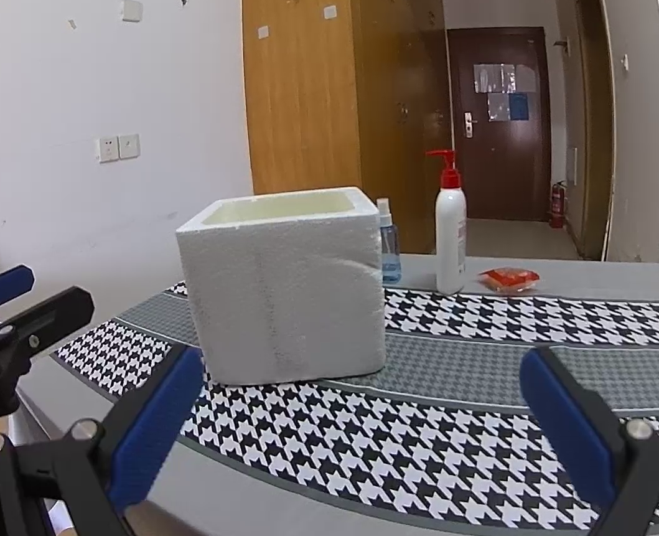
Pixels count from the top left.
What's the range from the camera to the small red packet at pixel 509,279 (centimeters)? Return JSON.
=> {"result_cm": 49.1}
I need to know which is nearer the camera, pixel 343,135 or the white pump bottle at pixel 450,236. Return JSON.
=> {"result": "white pump bottle at pixel 450,236"}
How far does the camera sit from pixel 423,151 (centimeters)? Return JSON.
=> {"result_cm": 258.7}
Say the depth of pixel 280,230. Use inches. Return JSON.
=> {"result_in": 12.4}
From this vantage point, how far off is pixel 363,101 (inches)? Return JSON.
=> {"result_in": 61.2}
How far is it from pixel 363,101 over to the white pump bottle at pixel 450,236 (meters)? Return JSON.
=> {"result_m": 1.262}
